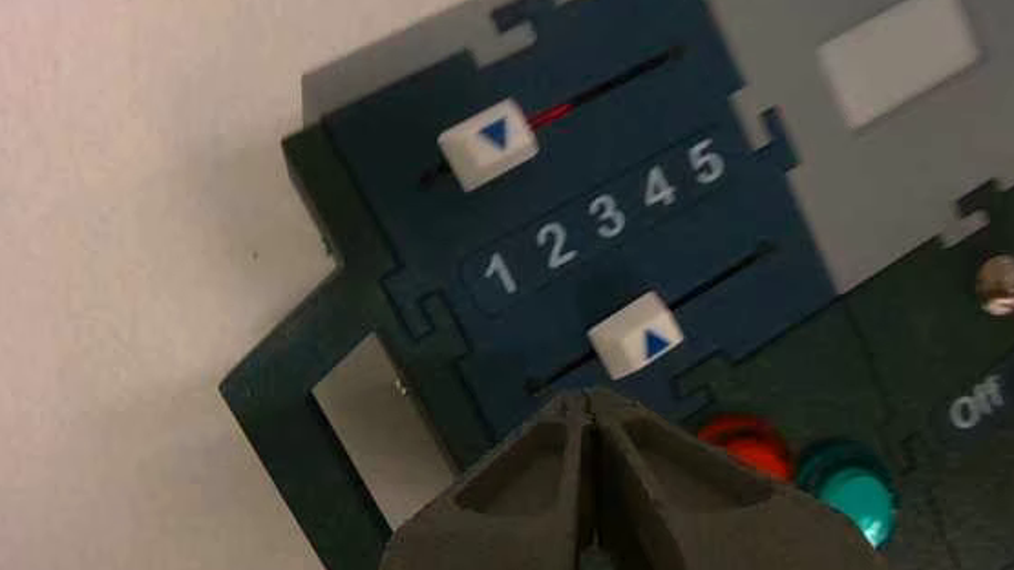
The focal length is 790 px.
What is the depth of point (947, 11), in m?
0.219
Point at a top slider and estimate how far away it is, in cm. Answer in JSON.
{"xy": [486, 141], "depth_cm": 16.8}
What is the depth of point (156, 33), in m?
0.243
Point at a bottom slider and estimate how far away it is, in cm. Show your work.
Pixel: (636, 340)
Opposite edges: (599, 359), (672, 312)
Apparent span = sqrt((672 - 599)^2 + (359 - 312)^2) = 87 px
Real span: about 2.0 cm
Distance = focal length * real span / apparent span = 790 * 2.0 / 87 = 18.2 cm
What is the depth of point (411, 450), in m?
0.262
